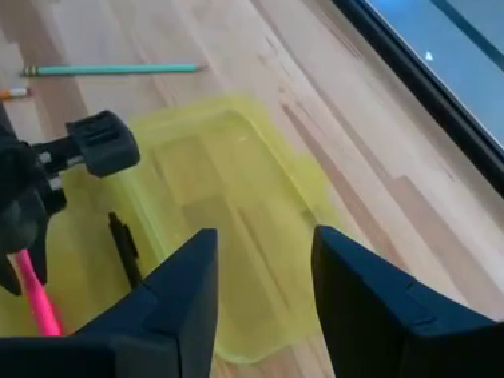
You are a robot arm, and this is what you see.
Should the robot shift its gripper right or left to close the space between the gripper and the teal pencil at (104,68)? Left.
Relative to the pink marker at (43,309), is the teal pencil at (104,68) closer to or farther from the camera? Farther.
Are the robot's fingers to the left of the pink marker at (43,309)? No.
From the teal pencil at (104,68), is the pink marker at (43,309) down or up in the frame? Down.
